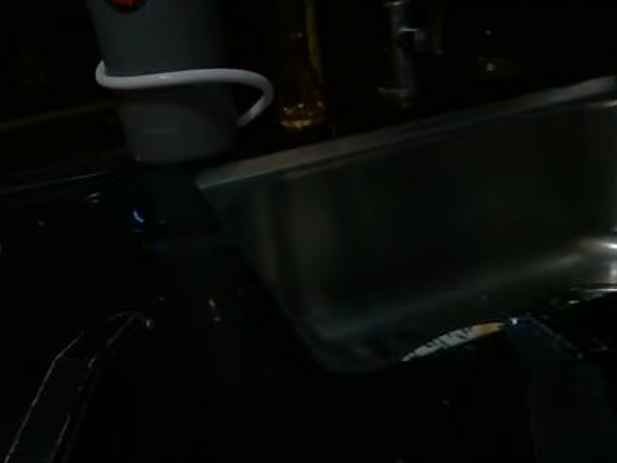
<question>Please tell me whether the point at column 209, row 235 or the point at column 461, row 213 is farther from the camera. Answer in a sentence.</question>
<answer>The point at column 461, row 213 is the farther one.</answer>
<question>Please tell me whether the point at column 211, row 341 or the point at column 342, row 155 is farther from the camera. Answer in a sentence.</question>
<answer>The point at column 342, row 155 is the farther one.</answer>
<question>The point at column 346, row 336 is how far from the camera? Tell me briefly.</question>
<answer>About 0.628 meters from the camera.</answer>
